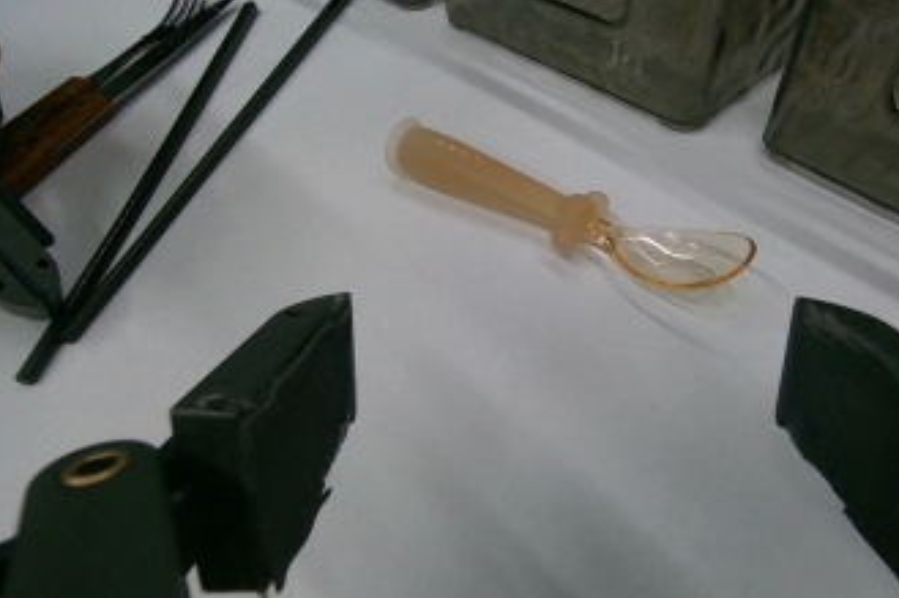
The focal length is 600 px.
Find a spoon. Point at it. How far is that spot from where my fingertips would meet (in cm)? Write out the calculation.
Where the fingertips would meet: pixel (554, 319), depth ≈ 11.2 cm
Spoon: pixel (676, 258), depth ≈ 18.5 cm
Forward = object depth − fingertip depth = 18.5 − 11.2 = 7.3 cm
Right of the fingertips ≈ 4.4 cm
Down from the fingertips ≈ -1.5 cm
Total distance = √(forward² + right² + down²) = √(7.3² + 4.4² + (-1.5)²) = 8.7 cm
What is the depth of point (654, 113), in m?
0.230
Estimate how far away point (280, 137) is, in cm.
24.4
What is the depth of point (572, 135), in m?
0.230
